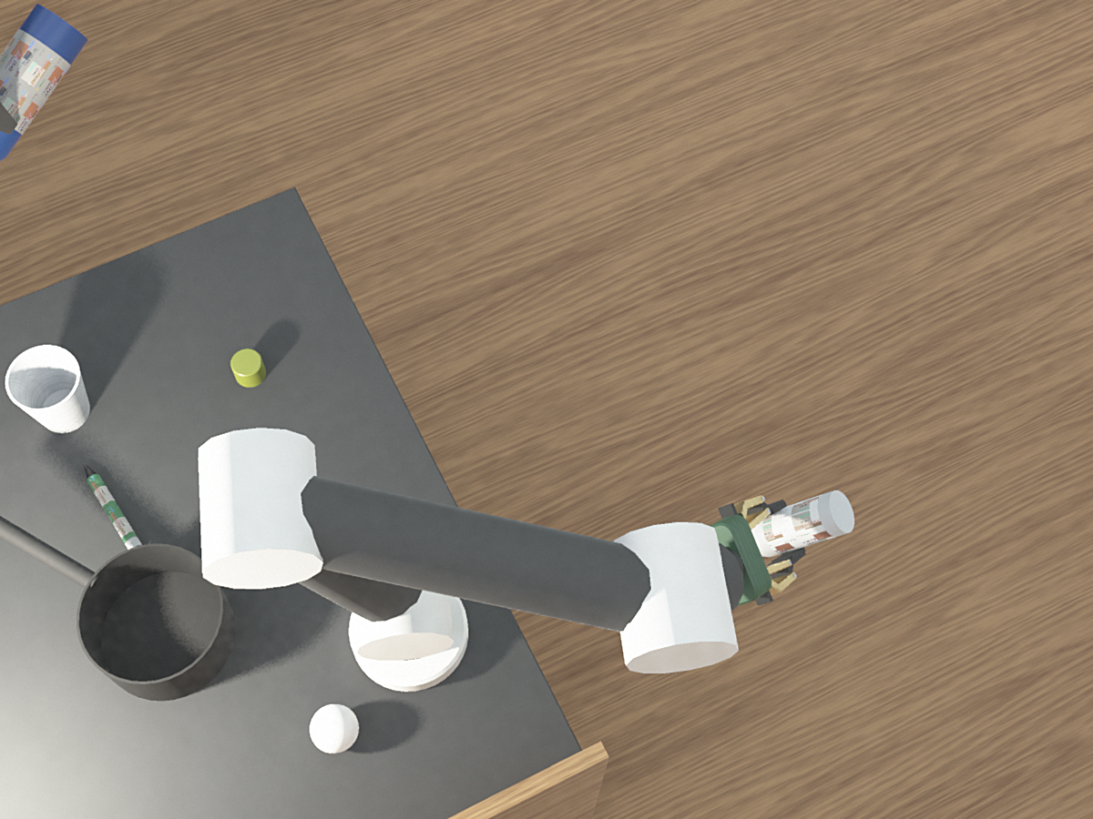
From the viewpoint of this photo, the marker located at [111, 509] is 1.85 m away.
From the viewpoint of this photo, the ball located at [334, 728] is 1.70 m away.
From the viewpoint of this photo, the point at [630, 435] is 2.69 m away.
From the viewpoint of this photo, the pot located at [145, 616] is 1.81 m away.
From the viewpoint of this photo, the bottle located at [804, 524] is 1.58 m away.
